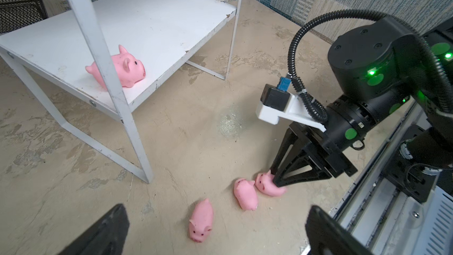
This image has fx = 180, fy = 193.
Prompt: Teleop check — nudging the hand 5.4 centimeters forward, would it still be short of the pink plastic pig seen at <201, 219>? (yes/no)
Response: Yes.

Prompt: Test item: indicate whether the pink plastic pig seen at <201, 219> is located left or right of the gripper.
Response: For the pink plastic pig seen at <201, 219>, it's left.

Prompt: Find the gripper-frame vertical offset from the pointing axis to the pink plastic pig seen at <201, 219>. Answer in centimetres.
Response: The pink plastic pig seen at <201, 219> is 14.3 centimeters down.

